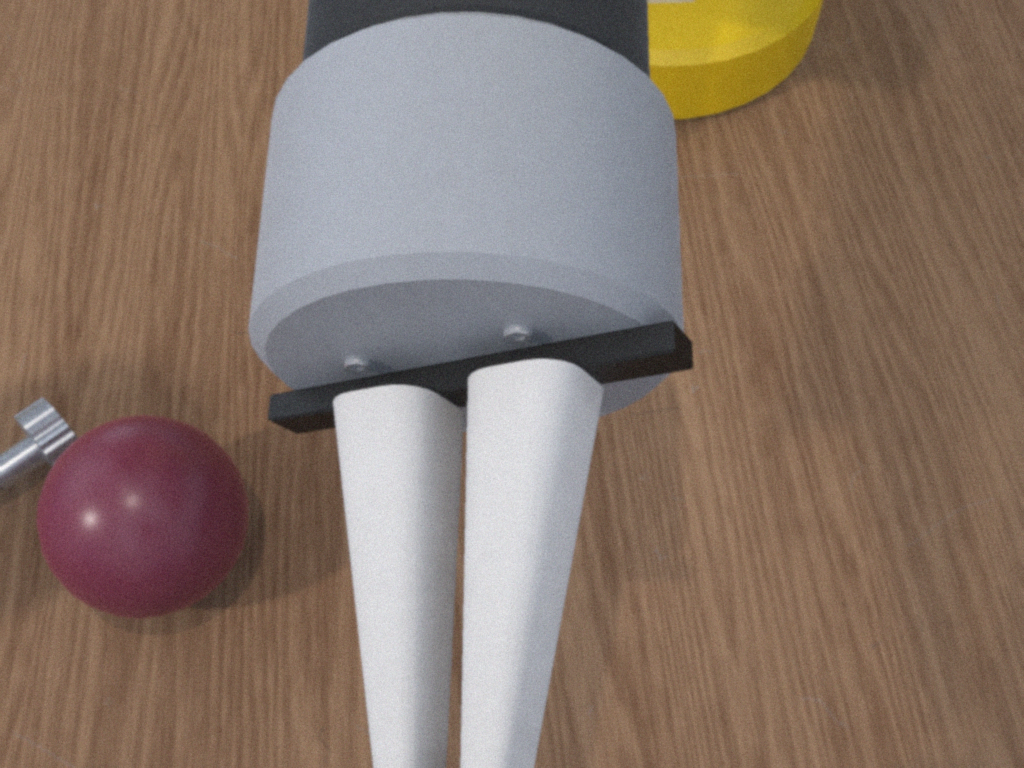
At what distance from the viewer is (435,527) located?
0.208m

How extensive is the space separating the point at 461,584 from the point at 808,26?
258 millimetres

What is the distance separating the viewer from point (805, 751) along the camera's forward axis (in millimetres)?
320

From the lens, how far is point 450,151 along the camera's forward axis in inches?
7.44

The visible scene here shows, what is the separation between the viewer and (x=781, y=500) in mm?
362

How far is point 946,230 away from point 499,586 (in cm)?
29.7

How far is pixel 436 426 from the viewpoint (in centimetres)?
21.3

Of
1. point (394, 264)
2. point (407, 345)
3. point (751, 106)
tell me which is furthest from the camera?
point (751, 106)

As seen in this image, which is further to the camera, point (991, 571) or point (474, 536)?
point (991, 571)

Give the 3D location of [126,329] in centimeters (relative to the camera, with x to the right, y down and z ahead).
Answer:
(-13.2, -1.9, 39.2)

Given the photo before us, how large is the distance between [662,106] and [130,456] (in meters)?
0.170

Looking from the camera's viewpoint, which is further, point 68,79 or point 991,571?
point 68,79

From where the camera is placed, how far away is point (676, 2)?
43.4 centimetres

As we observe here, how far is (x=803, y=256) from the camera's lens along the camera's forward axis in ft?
1.360

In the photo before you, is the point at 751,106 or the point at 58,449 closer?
the point at 58,449

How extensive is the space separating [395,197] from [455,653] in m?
0.182

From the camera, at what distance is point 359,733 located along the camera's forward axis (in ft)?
1.051

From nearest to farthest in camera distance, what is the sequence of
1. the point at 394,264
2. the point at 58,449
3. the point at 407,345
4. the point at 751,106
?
the point at 394,264 → the point at 407,345 → the point at 58,449 → the point at 751,106

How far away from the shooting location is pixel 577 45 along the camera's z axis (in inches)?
7.97

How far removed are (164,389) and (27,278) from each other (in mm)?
72

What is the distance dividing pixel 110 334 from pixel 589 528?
176mm

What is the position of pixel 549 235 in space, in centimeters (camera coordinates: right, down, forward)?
(0.6, -2.4, 18.6)

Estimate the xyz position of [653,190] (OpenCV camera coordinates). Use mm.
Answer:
(25, -35, 206)
